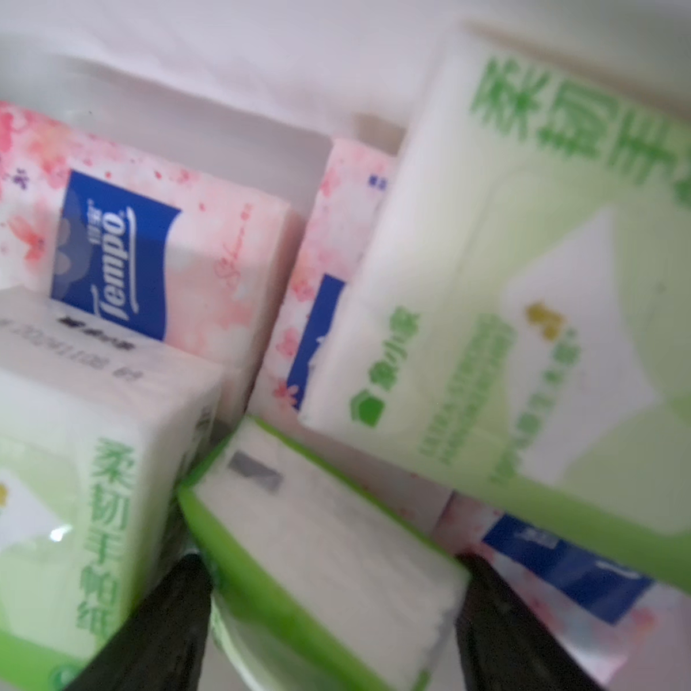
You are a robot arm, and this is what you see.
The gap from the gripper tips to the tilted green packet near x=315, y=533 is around 2.6 cm.
